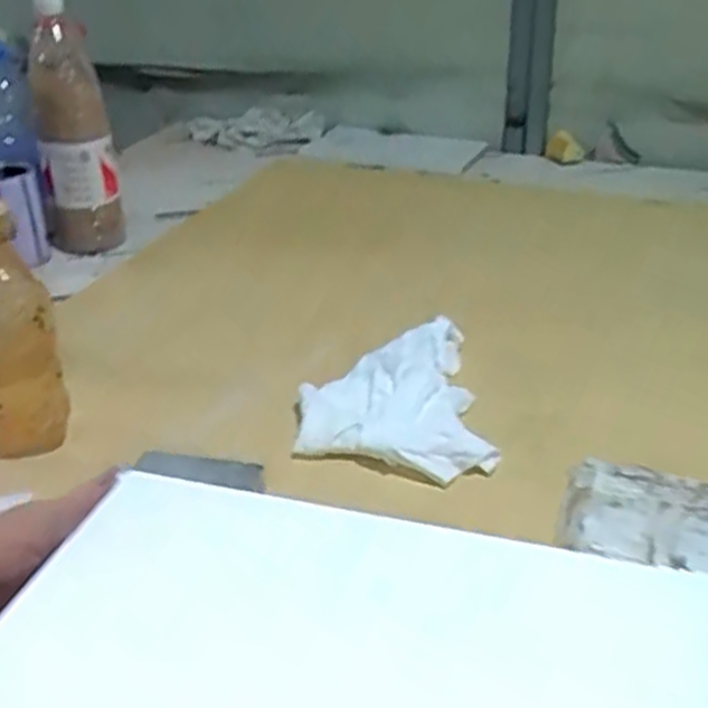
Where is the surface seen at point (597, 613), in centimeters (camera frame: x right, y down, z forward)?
(10.5, 11.2, 37.0)

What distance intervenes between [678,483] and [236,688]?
277 millimetres

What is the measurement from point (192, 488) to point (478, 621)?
14.7 centimetres

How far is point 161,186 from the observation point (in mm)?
1525

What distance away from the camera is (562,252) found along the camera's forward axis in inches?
41.92

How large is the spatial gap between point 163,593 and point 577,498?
0.813 ft

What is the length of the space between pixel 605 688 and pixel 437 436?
328 millimetres

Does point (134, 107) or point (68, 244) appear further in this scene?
point (134, 107)

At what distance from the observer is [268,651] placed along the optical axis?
422mm

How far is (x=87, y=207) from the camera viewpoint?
1.11 meters

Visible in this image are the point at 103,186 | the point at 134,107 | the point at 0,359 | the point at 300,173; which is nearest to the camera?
the point at 0,359

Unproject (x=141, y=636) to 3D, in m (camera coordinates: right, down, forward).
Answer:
(-0.105, 0.140, 0.427)

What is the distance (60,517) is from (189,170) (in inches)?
45.93

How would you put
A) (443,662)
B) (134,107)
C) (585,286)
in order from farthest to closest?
(134,107) → (585,286) → (443,662)

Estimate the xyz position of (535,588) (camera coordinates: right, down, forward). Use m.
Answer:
(0.080, 0.103, 0.377)

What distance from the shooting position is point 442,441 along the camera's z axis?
2.267ft

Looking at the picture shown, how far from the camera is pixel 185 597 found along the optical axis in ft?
1.39

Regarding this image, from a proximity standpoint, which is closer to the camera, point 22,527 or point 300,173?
point 22,527

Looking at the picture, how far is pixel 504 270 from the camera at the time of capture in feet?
3.48

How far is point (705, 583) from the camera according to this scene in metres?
0.35

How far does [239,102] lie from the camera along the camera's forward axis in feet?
5.25

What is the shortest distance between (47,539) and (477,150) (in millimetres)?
1096

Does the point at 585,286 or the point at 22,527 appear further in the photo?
the point at 585,286
